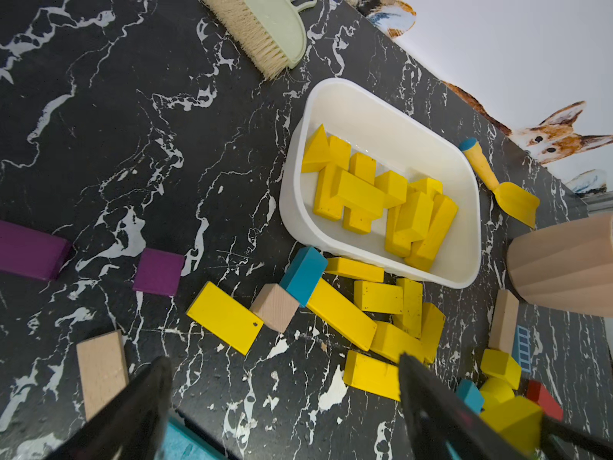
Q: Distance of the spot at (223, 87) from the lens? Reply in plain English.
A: 26.6 cm, roughly.
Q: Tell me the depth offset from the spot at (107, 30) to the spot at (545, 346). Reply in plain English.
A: 24.0 cm, approximately.
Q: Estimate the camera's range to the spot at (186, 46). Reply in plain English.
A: Close to 25.4 cm.
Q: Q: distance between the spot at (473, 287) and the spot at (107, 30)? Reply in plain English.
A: Approximately 52.7 cm.
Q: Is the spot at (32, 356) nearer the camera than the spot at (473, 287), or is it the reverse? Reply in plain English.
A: That would be the spot at (32, 356).
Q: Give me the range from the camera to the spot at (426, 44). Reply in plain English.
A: 45.4 cm, roughly.
